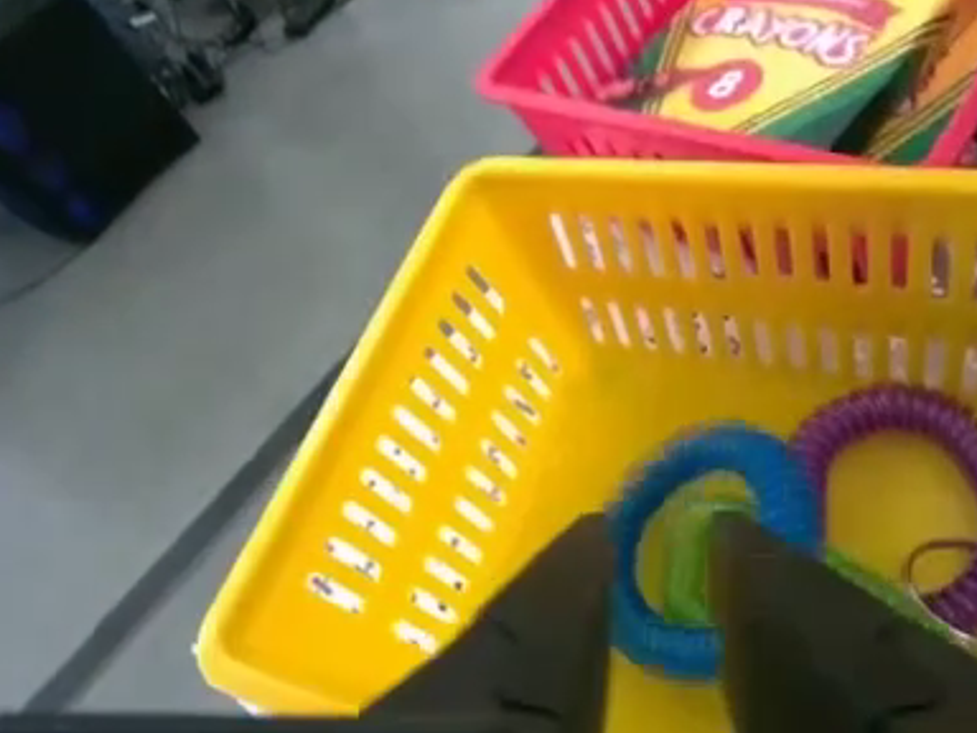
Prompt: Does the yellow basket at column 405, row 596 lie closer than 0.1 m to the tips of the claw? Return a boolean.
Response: True

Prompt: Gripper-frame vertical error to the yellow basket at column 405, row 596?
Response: Down 0.037 m

